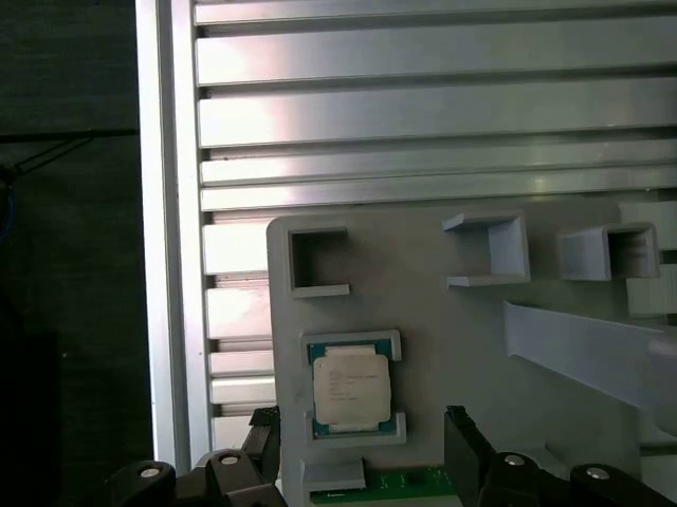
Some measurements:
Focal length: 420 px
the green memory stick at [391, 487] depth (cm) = 23
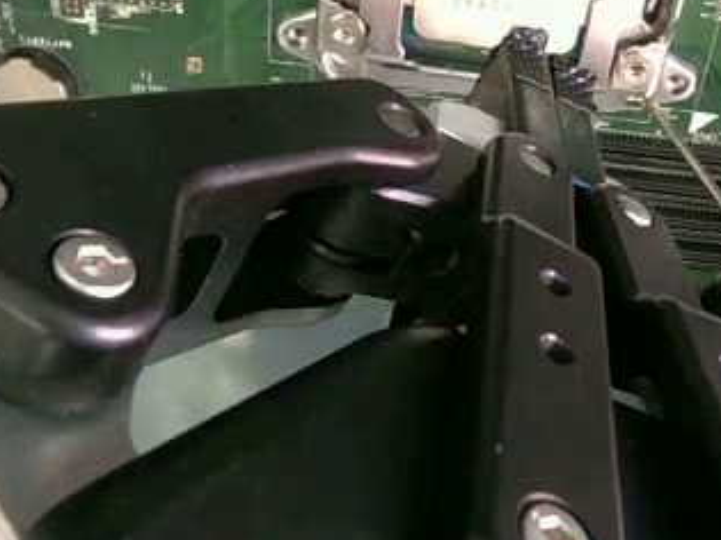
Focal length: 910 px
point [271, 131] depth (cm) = 10
